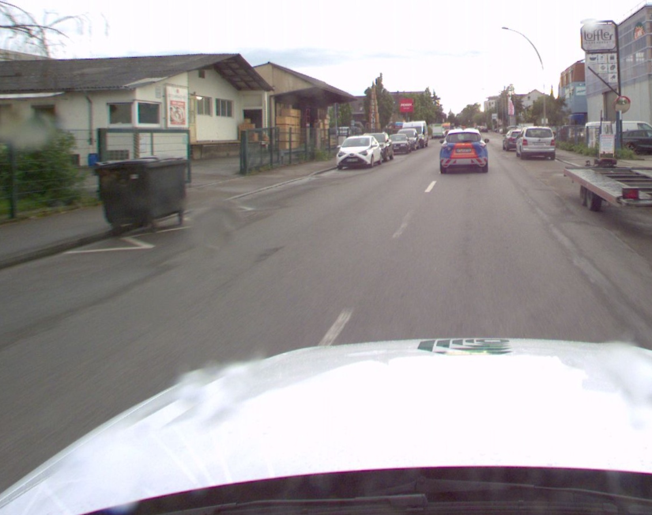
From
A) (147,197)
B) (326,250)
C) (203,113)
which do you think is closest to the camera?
(326,250)

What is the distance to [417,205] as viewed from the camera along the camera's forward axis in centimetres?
1115

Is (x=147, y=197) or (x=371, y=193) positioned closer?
(x=147, y=197)

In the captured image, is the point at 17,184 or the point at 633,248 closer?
the point at 633,248

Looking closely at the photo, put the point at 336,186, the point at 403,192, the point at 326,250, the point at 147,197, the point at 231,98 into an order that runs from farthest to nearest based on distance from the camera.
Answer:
the point at 231,98, the point at 336,186, the point at 403,192, the point at 147,197, the point at 326,250

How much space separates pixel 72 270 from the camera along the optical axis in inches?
318

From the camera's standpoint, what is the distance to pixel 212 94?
131 feet

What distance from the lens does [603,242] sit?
6.88 metres

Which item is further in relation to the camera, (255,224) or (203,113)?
(203,113)

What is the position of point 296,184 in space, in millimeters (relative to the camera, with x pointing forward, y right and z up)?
(18797, -885, 2346)

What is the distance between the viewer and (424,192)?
527 inches

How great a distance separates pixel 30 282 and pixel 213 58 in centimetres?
3065

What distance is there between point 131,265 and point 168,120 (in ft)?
79.6

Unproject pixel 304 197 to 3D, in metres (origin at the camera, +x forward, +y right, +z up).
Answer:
(14.47, -0.48, 1.49)

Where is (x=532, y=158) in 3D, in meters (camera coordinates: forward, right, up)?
(26.07, 10.15, 4.60)

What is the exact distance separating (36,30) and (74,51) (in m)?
0.82

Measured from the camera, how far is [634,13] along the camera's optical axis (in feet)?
151

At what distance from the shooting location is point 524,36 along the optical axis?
137 feet

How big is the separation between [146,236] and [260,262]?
3639 mm

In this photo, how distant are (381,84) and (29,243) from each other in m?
63.4

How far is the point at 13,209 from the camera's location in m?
12.0

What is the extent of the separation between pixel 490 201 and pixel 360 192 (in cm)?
407

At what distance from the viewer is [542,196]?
38.7ft
